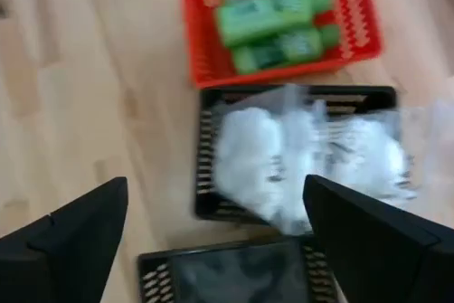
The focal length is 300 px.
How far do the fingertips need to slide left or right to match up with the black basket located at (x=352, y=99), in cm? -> right 11.3 cm
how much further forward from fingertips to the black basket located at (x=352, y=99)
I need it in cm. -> 13.3 cm
